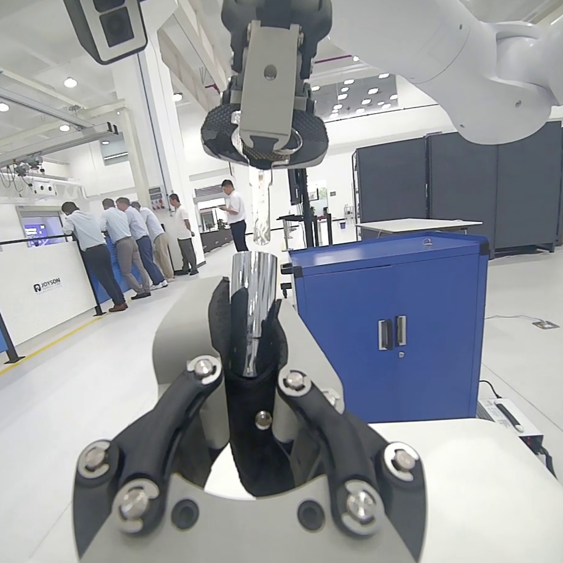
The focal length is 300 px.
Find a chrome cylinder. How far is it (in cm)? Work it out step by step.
Position in the image: (254, 271)
Endpoints: (249, 377), (255, 252)
Span in the image = sqrt((255 - 249)^2 + (377 - 252)^2) = 125 px
Real span: about 4.9 cm
Distance from the camera = focal length * real span / span in the image = 300 * 4.9 / 125 = 11.8 cm
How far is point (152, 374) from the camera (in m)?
2.152
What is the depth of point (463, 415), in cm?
111.7
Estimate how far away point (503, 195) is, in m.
3.539
